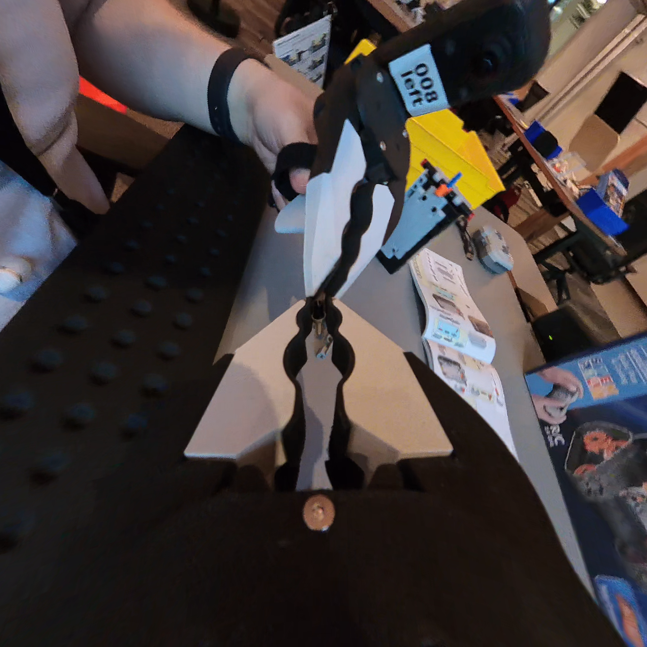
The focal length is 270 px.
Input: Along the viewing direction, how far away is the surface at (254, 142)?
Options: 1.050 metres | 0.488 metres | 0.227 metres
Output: 0.227 metres
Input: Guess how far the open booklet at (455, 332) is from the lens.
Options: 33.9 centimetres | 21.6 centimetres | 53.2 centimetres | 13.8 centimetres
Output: 33.9 centimetres
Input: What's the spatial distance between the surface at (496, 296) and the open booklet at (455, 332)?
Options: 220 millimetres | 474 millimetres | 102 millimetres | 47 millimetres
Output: 220 millimetres
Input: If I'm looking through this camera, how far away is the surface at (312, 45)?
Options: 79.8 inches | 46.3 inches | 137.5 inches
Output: 46.3 inches
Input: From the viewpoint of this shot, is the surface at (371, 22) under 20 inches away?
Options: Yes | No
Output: No
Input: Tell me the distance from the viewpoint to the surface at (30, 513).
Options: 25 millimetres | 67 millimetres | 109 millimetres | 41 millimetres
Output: 109 millimetres
